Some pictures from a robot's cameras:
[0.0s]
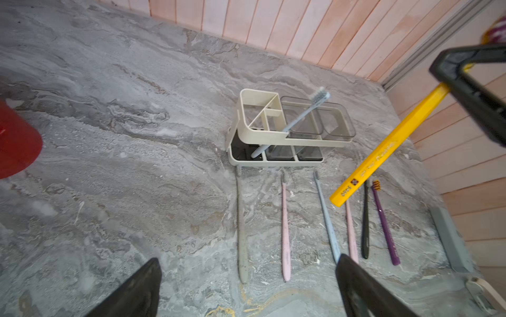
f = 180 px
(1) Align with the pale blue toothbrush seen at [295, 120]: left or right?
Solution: Right!
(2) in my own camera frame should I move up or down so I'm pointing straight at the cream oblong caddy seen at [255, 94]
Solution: Should be up.
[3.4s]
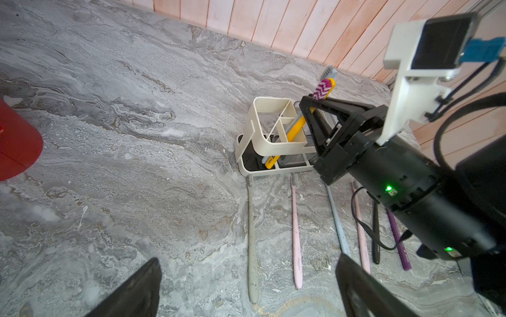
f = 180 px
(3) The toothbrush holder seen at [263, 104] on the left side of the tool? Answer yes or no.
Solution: no
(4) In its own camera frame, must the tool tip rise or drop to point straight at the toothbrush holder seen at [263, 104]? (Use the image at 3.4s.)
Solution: Up.
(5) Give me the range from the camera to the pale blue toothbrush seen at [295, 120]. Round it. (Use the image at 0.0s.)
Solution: Around 26 cm.
